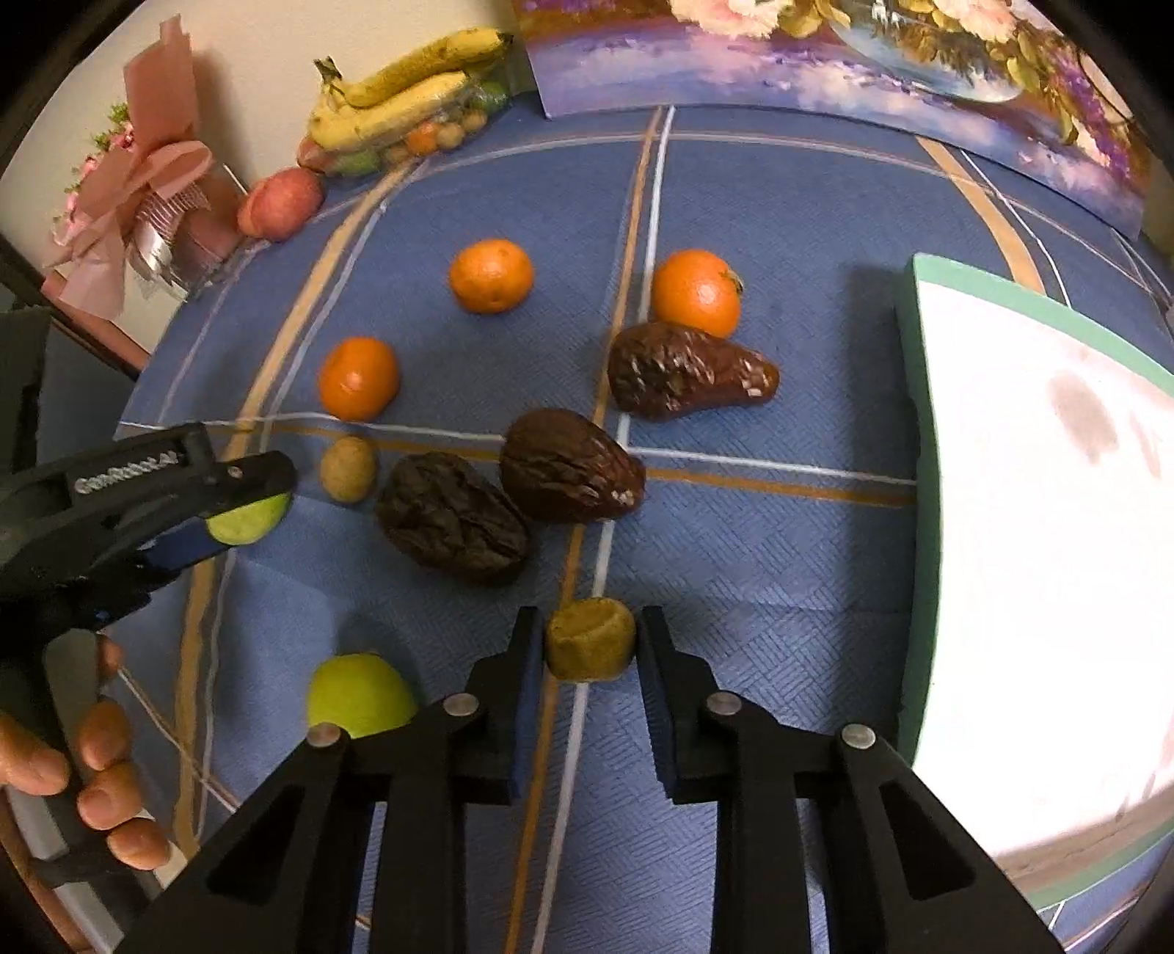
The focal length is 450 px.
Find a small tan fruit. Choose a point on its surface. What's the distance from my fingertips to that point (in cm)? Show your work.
Where the fingertips would meet: pixel (588, 627), depth ≈ 12.9 cm
Small tan fruit: pixel (588, 634), depth ≈ 10.7 cm
Forward = object depth - fingertip depth = 10.7 - 12.9 = -2.2 cm
Right of the fingertips ≈ 0.0 cm
Down from the fingertips ≈ -0.5 cm
Distance = √(forward² + right² + down²) = √((-2.2)² + 0.0² + (-0.5)²) = 2.3 cm
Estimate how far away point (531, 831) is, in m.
0.113
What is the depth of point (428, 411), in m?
0.174
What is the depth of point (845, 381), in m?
0.136
